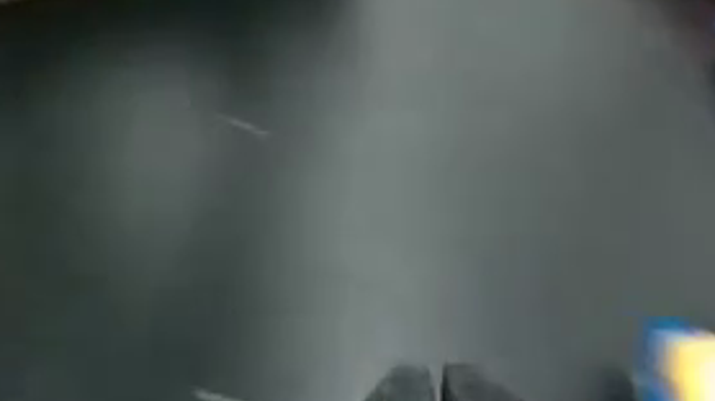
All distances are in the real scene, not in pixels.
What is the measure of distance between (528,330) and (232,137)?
0.115 m

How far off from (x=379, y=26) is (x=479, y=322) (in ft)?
0.385

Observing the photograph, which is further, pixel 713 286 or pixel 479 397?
pixel 713 286

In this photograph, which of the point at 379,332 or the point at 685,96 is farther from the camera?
the point at 685,96

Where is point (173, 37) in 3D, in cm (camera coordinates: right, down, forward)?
(-6.3, -5.6, 29.2)

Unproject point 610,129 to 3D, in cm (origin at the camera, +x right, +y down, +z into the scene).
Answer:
(9.3, -2.6, 30.7)

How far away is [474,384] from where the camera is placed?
96mm

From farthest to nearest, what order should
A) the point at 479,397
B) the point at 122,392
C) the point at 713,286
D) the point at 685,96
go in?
the point at 685,96
the point at 713,286
the point at 122,392
the point at 479,397

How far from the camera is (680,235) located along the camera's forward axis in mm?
291

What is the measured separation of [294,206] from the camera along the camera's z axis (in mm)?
269

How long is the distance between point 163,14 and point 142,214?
0.259 ft

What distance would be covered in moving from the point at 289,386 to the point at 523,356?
0.074 metres

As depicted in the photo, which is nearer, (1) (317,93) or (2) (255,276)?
(2) (255,276)

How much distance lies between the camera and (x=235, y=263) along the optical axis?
25.6cm

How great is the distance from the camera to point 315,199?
10.70 inches

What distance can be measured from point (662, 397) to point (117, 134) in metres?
0.186

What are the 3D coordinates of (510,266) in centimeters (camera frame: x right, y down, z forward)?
(5.0, 2.2, 27.3)

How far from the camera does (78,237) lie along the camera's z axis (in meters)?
0.251

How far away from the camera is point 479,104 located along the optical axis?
0.991ft

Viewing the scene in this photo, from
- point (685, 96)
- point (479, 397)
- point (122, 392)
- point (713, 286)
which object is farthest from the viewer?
point (685, 96)

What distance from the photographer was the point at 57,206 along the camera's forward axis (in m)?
0.255

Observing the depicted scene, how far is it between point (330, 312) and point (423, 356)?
31 millimetres

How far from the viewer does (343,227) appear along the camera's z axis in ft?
0.882
